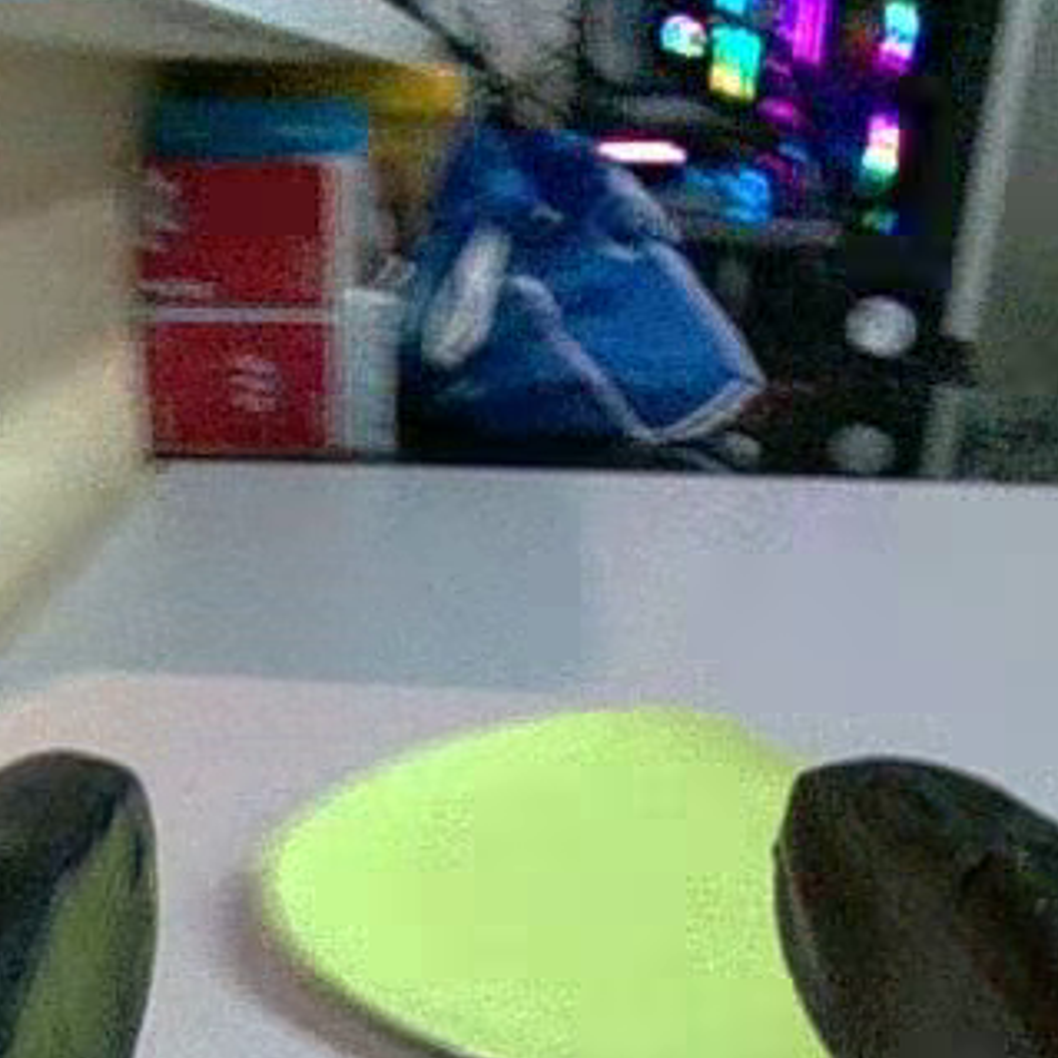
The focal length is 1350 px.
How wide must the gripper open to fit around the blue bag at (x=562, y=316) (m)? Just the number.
0.227
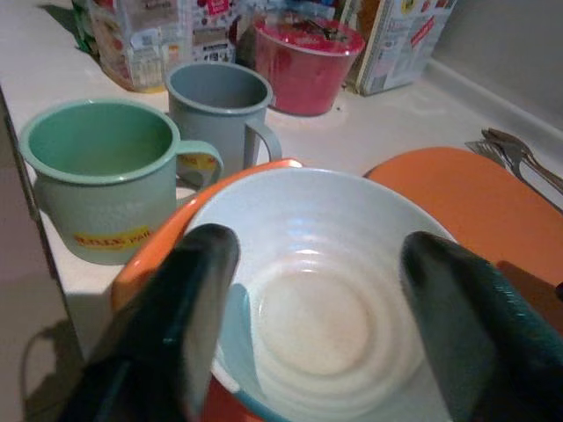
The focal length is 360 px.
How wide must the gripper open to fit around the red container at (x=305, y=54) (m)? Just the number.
0.104
